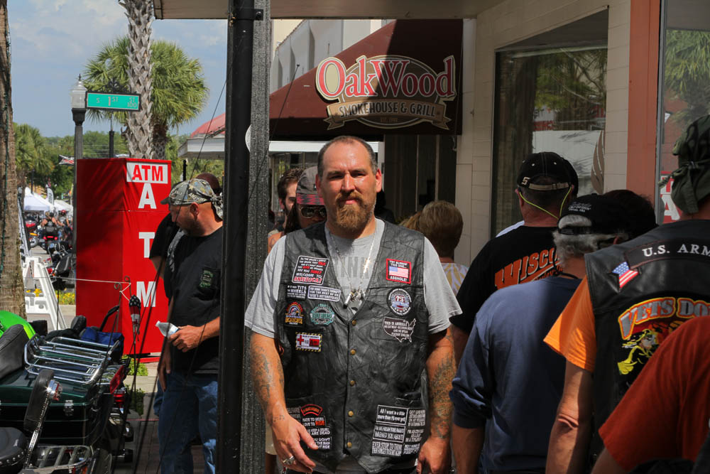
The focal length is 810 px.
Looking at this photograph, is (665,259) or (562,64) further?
(562,64)

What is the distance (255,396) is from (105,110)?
1139cm

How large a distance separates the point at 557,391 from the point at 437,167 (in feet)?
29.9

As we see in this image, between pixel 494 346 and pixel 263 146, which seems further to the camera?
pixel 263 146

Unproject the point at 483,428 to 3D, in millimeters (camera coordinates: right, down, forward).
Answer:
(477, 707, 2992)

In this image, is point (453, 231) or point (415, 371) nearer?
point (415, 371)

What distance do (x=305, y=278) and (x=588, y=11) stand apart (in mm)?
4491

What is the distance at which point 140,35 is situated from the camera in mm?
22281

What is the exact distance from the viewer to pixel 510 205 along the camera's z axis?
337 inches

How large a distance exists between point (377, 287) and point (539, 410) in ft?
2.38

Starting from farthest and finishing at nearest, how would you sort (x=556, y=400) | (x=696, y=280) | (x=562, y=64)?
(x=562, y=64) → (x=556, y=400) → (x=696, y=280)

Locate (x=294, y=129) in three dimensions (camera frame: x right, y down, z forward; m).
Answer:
(-0.75, -1.33, 10.02)

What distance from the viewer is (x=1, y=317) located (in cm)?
572

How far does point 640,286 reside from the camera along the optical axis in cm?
214

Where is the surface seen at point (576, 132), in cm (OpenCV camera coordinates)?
(193, -91, 705)

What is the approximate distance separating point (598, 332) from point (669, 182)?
3.36 m

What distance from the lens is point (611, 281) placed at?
7.13 feet

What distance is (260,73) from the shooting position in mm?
3471

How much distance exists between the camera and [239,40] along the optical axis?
3396 millimetres

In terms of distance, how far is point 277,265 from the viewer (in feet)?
10.1

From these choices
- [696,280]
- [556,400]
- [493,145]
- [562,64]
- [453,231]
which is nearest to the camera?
[696,280]

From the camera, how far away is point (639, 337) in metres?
2.13

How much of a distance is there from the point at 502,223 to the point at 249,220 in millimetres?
5667
